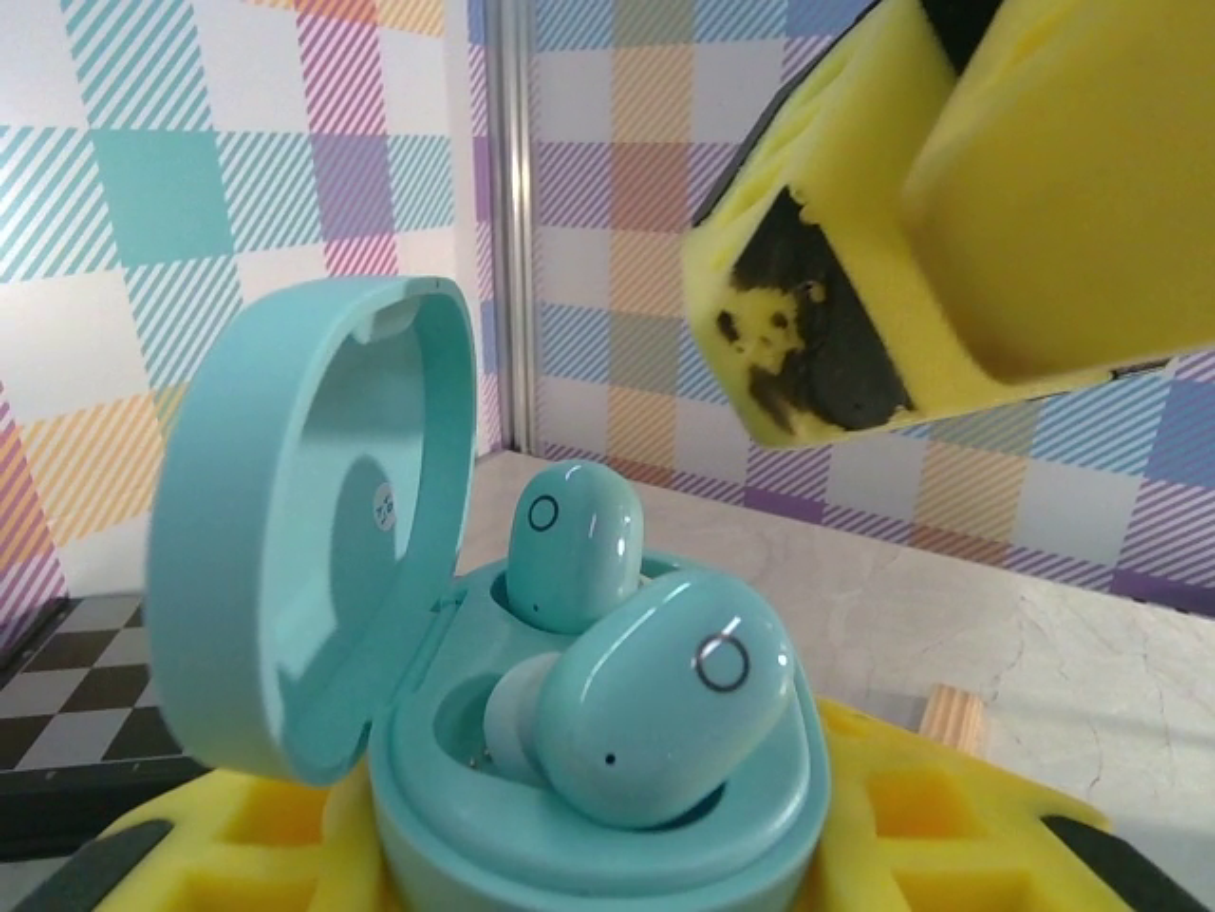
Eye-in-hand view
Prompt: Would the pale blue charging case @ <300, 390> have to move rightward in the picture to reach its centre?
Response: Yes.

Prompt: Pulling the pale blue charging case @ <300, 390> toward the side edge of the photo it's farthest from: left or right?
Response: Right.

